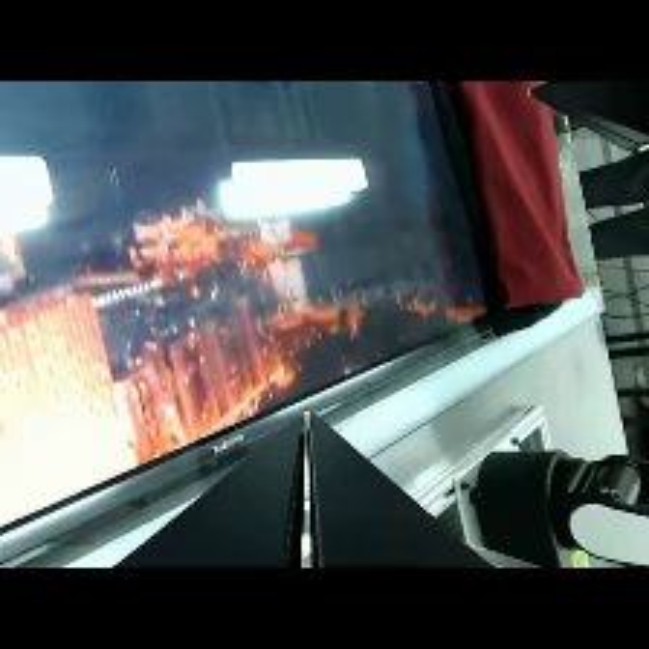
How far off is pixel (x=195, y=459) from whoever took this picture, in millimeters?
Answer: About 449 mm.
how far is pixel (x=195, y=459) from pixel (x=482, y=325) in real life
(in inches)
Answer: About 17 in.
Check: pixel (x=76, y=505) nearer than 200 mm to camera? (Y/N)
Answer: N.
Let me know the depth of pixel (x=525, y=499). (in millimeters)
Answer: About 635 mm.
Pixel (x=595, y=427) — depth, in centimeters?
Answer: About 104 cm.
